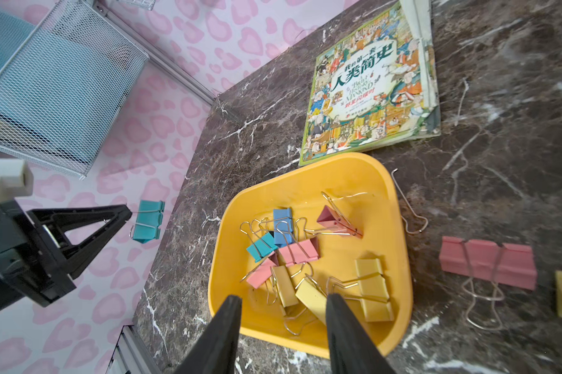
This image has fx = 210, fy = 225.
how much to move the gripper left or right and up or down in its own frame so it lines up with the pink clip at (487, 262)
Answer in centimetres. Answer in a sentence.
You'd move 14.9 cm right and 2.5 cm down.
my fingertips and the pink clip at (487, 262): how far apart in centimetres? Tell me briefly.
Roughly 15.9 cm.
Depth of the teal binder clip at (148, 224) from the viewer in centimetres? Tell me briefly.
Roughly 25.4 cm from the viewpoint.
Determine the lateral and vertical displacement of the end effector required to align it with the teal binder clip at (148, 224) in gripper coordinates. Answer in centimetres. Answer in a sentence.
You'd move 16.1 cm left and 6.3 cm down.
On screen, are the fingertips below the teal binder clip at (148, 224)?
Yes.
